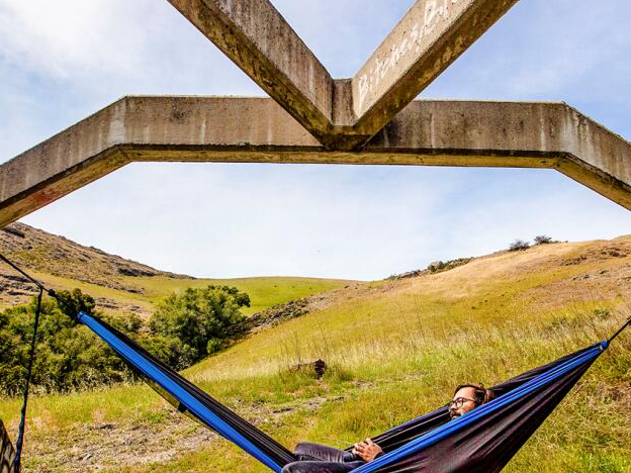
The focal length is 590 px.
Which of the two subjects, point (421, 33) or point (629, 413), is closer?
point (421, 33)

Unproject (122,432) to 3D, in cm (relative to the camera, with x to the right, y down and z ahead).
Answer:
(-238, 244, 733)

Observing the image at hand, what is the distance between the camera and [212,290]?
975 inches

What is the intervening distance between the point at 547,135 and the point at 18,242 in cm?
4871

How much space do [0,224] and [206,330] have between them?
2135cm

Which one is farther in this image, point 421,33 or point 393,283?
point 393,283

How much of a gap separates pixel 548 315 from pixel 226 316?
14213 millimetres

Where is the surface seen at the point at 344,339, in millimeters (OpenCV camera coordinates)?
(851, 2970, 16782)

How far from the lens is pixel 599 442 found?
17.1ft

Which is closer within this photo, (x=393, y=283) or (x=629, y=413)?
(x=629, y=413)

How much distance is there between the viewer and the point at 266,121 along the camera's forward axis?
2802mm

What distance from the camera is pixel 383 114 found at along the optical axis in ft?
7.86

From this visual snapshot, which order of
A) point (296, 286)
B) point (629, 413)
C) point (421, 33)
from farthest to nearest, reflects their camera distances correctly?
point (296, 286) → point (629, 413) → point (421, 33)

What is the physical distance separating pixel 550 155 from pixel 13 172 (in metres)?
2.57

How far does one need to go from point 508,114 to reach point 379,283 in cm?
3089

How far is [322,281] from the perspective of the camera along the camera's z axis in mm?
54681

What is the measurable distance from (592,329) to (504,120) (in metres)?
6.10

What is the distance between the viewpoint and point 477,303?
72.3 ft

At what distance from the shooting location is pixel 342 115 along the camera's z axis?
2516 mm

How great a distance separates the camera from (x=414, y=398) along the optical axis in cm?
705

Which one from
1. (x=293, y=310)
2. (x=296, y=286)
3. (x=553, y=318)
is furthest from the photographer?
(x=296, y=286)

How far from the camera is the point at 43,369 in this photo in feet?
45.0

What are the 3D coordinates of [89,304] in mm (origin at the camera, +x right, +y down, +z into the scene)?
(-1471, 453, 3924)
